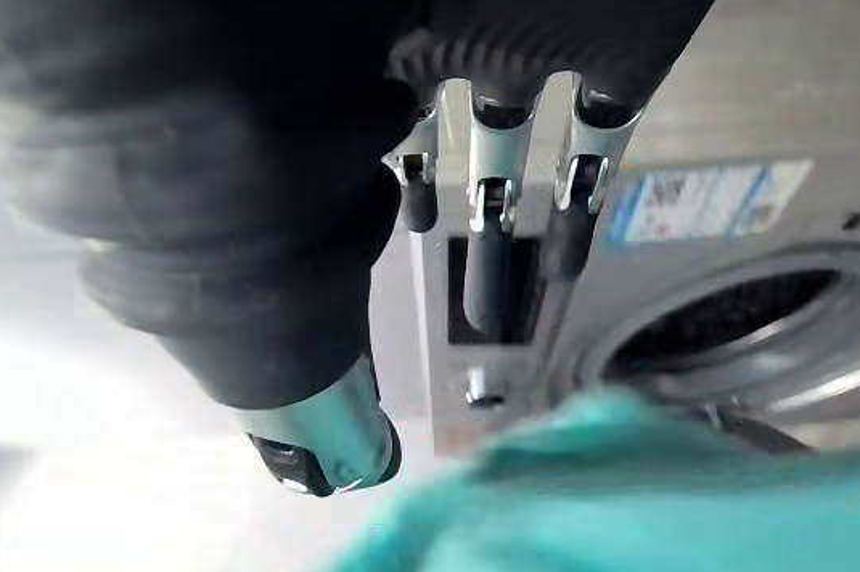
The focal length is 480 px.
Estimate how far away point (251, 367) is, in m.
0.07
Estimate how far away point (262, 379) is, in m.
0.07
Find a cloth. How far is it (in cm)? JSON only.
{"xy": [725, 542], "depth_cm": 6.6}
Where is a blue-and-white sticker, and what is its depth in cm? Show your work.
Pixel: (732, 200)
Endpoints: (614, 209), (793, 195)
Size in pixels = √((793 - 614)² + (209 - 195)²) = 180 px
Actual size ≈ 12.5 cm
Depth = focal length × actual size / size in pixels = 480 × 12.5 / 180 = 33.3 cm
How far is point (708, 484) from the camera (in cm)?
7.2
